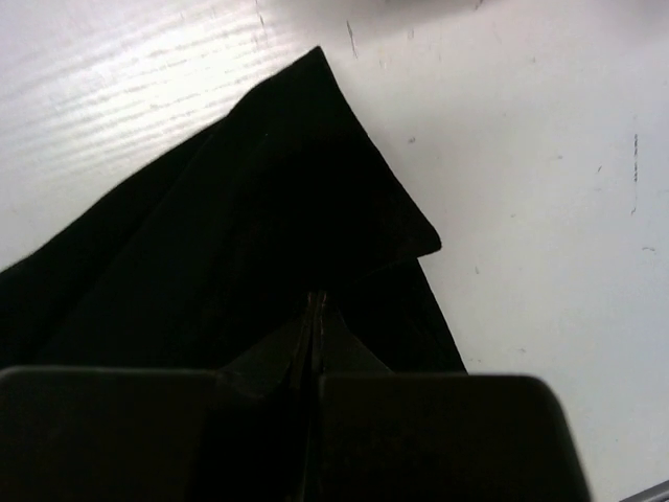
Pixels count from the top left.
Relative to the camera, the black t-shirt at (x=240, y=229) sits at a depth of 20.1 cm.
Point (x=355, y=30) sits 18.9 cm from the camera.
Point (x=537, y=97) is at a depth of 21.2 cm.
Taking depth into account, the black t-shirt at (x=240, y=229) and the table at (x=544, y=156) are 16.7 cm apart.
